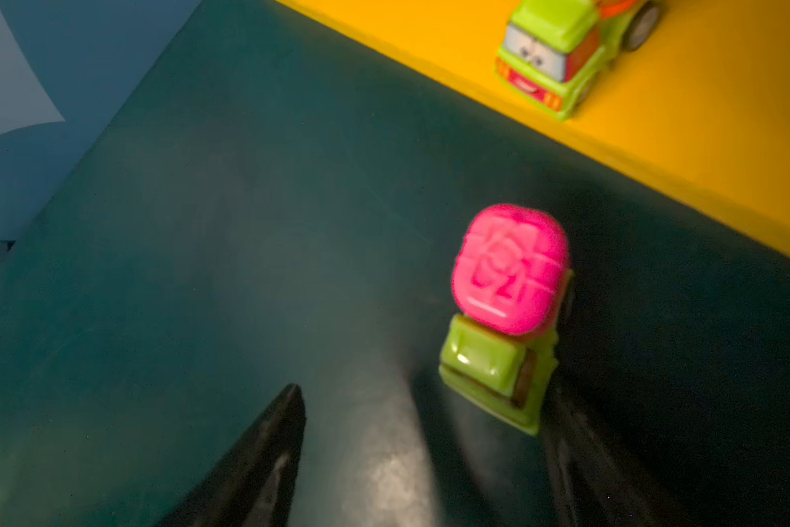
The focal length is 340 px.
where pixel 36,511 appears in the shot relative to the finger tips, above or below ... below
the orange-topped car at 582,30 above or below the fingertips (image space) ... above
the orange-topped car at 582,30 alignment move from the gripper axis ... 4.1 cm to the right and 8.8 cm up
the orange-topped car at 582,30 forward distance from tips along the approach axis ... 3.3 cm
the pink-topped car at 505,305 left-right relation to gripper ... right
